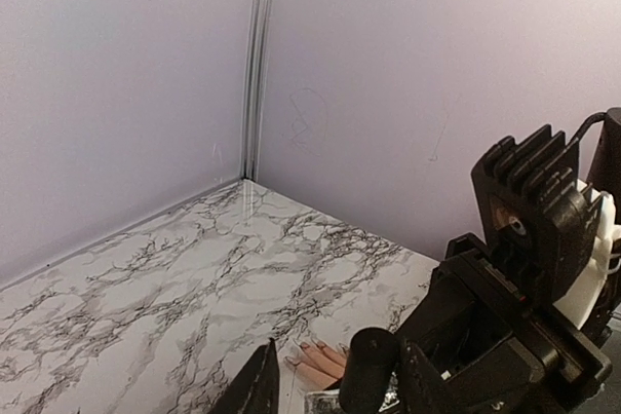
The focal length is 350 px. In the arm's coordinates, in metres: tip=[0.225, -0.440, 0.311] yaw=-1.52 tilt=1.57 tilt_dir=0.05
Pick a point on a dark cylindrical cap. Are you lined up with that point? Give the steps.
Dark cylindrical cap: at (373, 359)
Spot straight below the gripper: (338, 361)
Error right in the image ≈ 0.009 m
Error up in the image ≈ -0.002 m
Image right, in the arm's axes = (cos(yaw), sin(yaw)) = (cos(-1.52), sin(-1.52)) = (0.051, -0.999)
Image up, in the arm's axes = (-sin(yaw), cos(yaw)) = (0.999, 0.051)
Move = error right · image right + error up · image up = 0.009 · (0.051, -0.999) + (-0.002) · (0.999, 0.051) = (-0.002, -0.009) m
Goal = tip + move = (0.225, -0.440) + (-0.002, -0.009) = (0.223, -0.449) m
Length of the move = √((-0.002)² + (-0.009)²) = 0.009 m
Lined up (within 0.02 m)? 0.009 < 0.02, so yes
